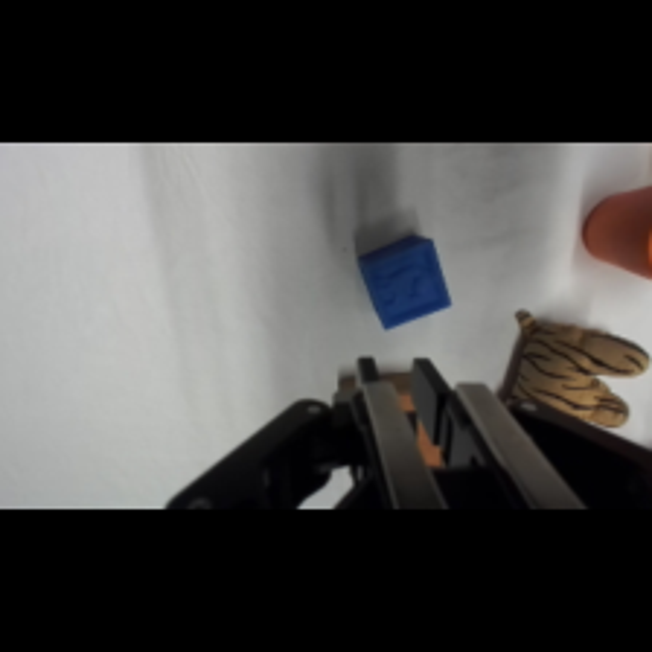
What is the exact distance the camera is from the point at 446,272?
12.28 inches

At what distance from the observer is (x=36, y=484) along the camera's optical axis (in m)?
0.379

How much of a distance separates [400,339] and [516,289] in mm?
112

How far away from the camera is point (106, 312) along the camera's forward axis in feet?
1.065

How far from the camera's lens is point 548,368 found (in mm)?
292

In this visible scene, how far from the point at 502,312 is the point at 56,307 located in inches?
16.08

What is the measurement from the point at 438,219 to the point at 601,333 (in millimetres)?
155

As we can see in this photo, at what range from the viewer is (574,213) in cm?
29.7

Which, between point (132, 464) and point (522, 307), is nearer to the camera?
point (522, 307)

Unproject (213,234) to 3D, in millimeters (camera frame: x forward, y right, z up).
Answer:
(304, -98, 83)

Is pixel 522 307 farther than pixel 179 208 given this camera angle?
Yes

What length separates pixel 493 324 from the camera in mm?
325

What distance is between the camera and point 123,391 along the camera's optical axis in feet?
1.140

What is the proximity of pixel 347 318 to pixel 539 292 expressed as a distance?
0.571 feet

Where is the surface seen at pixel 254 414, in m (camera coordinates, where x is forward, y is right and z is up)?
(0.354, -0.073, -0.085)

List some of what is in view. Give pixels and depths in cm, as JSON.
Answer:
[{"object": "blue cube", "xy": [403, 280], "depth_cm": 26.4}]

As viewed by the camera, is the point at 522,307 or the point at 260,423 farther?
the point at 260,423

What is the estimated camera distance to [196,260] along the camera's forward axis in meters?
0.310
